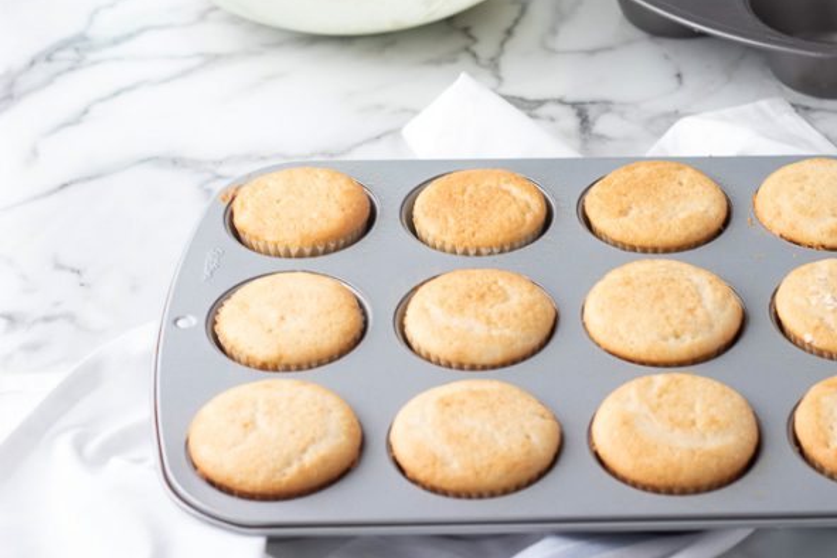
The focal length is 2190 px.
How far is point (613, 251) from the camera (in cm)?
103.5
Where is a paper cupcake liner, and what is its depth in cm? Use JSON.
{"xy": [672, 487], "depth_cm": 90.6}
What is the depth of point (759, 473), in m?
0.91
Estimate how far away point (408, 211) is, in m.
1.07
